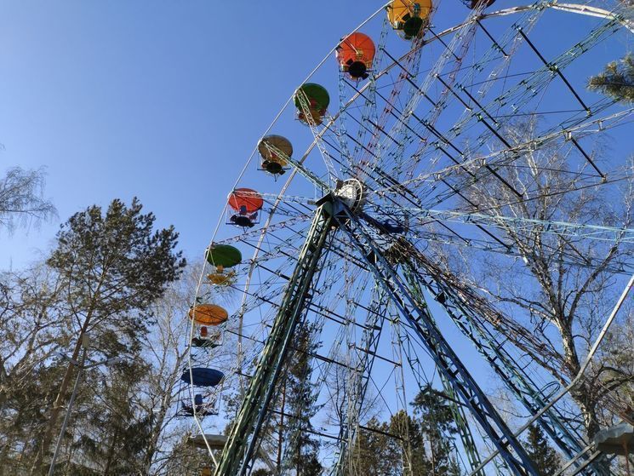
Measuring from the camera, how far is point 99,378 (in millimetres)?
17276

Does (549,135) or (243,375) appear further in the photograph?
(243,375)

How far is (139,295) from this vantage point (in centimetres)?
1589

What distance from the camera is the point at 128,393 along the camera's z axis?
62.0 feet

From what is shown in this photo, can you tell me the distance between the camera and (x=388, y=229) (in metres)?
11.3

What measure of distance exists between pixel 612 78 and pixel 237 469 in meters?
10.2

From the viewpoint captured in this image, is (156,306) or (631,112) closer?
(631,112)

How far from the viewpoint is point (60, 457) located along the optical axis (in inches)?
787

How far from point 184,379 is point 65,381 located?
3156 millimetres

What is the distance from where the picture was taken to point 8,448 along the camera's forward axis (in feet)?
49.8

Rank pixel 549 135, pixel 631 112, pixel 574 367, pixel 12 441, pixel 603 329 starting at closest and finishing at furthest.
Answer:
pixel 603 329
pixel 631 112
pixel 549 135
pixel 574 367
pixel 12 441

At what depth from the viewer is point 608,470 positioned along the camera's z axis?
6.05 meters

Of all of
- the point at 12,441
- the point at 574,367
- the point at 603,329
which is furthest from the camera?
the point at 12,441

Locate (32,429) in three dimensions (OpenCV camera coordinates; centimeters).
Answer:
(-912, 614, 1613)

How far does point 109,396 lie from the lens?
17370 millimetres

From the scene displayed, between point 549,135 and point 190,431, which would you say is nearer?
point 549,135

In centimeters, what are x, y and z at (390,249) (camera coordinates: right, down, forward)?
(166, 25, 1139)

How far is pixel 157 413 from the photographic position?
17.8 m

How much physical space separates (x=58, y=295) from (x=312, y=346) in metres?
8.06

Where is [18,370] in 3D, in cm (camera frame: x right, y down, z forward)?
(-888, 395, 1496)

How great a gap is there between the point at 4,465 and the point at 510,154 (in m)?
16.1

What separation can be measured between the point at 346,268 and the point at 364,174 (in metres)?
2.32

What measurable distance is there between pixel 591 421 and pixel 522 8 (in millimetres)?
8110
